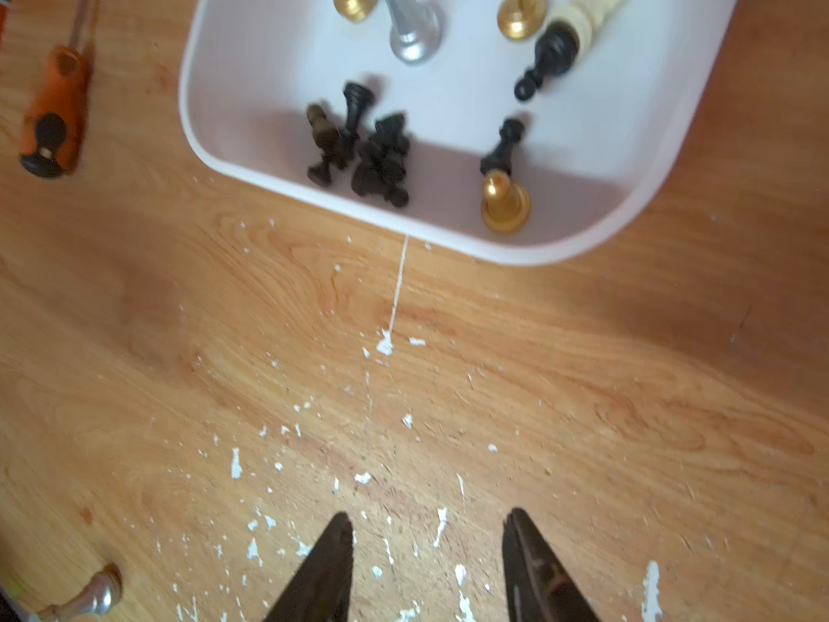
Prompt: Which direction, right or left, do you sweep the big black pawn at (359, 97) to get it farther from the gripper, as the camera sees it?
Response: Left

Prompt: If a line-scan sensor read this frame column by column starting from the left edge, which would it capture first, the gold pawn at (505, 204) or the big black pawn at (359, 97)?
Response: The big black pawn

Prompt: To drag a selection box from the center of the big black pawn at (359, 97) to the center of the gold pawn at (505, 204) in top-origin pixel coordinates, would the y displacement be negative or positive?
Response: Positive

